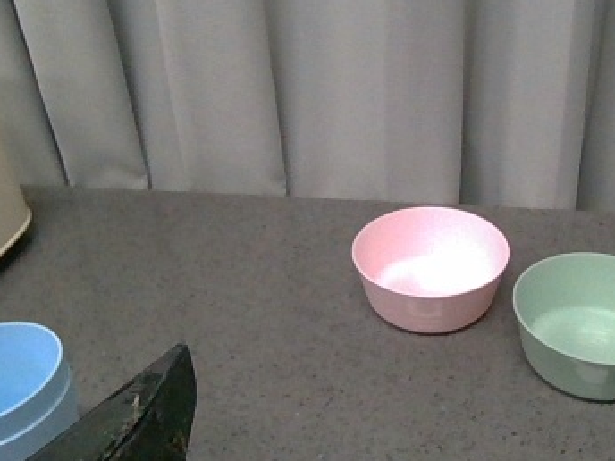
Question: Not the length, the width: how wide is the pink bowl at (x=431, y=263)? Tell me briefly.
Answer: Something like 0.113 m.

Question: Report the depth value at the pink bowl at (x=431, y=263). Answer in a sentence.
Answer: The depth is 0.601 m.

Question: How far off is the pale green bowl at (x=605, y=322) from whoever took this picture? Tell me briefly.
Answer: Somewhere near 0.535 m.

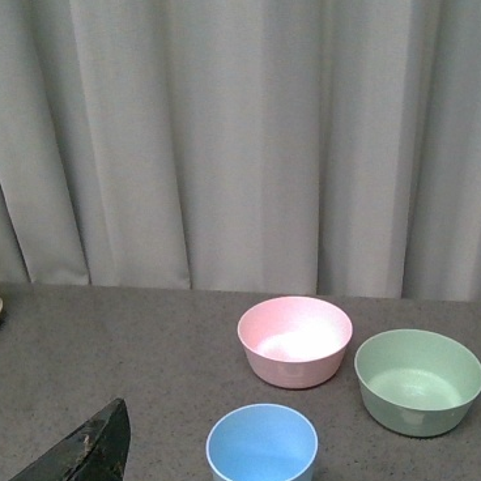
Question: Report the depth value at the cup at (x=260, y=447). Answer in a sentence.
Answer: The depth is 0.410 m.

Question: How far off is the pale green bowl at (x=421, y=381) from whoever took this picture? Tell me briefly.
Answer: Somewhere near 0.537 m.

